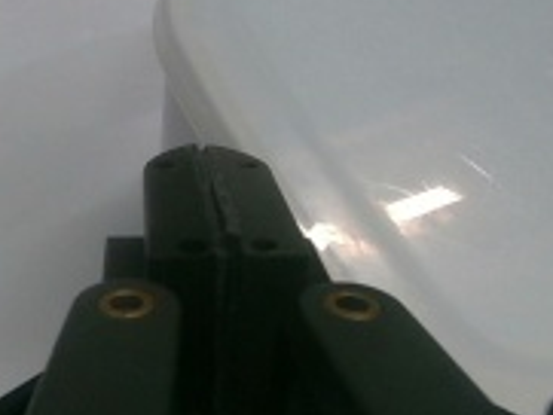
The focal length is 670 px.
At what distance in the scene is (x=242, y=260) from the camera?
0.289ft

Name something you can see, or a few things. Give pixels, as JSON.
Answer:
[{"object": "container", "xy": [499, 111]}]

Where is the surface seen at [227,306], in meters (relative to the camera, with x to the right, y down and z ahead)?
(-0.007, 0.013, 0.088)

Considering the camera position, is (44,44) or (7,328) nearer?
(7,328)

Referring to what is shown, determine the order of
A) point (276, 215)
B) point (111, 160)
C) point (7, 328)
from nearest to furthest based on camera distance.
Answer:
point (276, 215), point (7, 328), point (111, 160)

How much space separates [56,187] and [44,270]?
0.078ft

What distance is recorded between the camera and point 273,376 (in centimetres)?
8.9

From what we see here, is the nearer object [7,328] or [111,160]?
[7,328]

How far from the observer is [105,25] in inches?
7.76

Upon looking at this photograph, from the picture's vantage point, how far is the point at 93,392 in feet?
0.207

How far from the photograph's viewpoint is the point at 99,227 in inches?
6.38

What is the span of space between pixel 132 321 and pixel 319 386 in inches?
0.87

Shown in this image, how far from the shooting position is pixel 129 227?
0.165 meters

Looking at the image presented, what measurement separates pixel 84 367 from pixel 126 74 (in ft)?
0.448

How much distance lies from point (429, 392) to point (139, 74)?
145 mm

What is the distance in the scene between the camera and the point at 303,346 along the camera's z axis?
7.8 centimetres

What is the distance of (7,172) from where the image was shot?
0.540ft

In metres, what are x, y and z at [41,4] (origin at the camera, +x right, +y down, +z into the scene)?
(-0.073, -0.063, 0.197)
